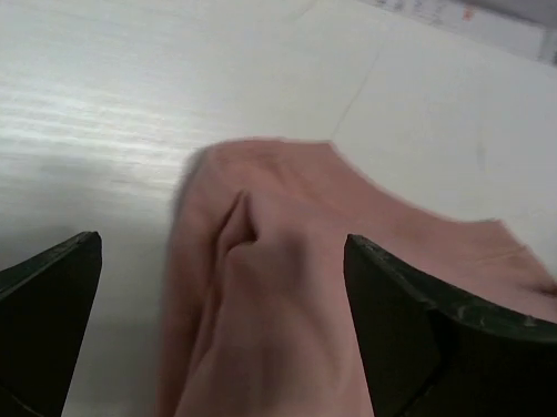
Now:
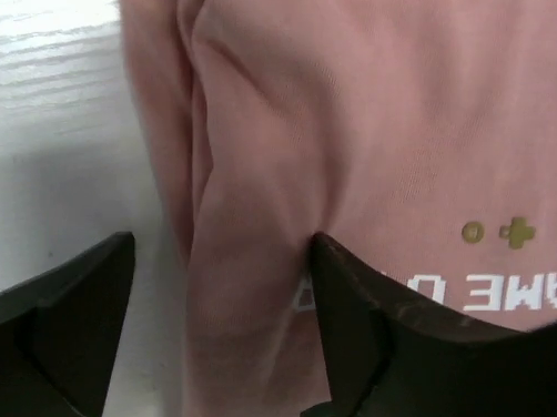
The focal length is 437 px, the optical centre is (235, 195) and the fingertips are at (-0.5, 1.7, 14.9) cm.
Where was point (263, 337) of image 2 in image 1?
out of view
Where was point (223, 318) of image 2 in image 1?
out of view
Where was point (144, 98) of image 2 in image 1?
[172, 283]
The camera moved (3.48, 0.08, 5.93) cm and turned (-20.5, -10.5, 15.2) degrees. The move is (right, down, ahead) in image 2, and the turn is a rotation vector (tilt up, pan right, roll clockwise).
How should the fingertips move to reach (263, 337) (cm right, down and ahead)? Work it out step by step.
In image 1: out of view, so can't triangulate
Estimated depth ≈ 13.5 cm
Right of the camera = (x - centre x) · depth / focal length = (263 - 235) · 13.5 / 437 = 0.9 cm
Down from the camera = (y - centre y) · depth / focal length = (337 - 195) · 13.5 / 437 = 4.4 cm
From the fingertips = (right, down, depth) - fingertips = (0.9, 4.4, 13.5) - (-0.5, 1.7, 14.9) = (1.4, 2.7, -1.4) cm
Between the fingers? maybe
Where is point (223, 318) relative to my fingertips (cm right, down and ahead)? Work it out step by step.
In image 1: out of view, so can't triangulate
Estimated depth ≈ 13.1 cm
Right of the camera = (x - centre x) · depth / focal length = (223 - 235) · 13.1 / 437 = -0.4 cm
Down from the camera = (y - centre y) · depth / focal length = (318 - 195) · 13.1 / 437 = 3.7 cm
From the fingertips = (right, down, depth) - fingertips = (-0.4, 3.7, 13.1) - (-0.5, 1.7, 14.9) = (0.1, 2.0, -1.8) cm
Between the fingers? maybe
